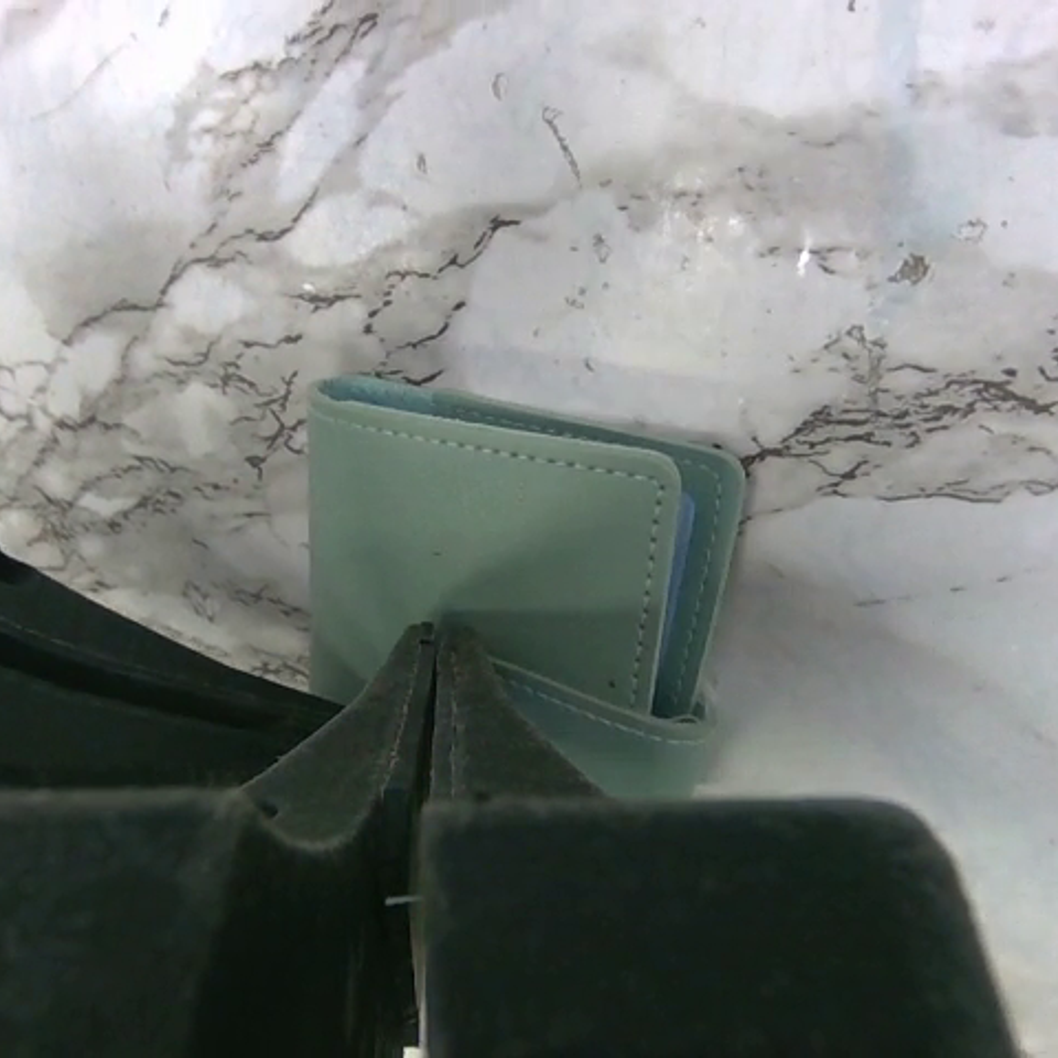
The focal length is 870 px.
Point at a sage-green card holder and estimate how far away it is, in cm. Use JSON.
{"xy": [569, 538], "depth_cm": 13.4}
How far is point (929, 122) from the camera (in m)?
0.112
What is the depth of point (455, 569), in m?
0.146
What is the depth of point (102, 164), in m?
0.186
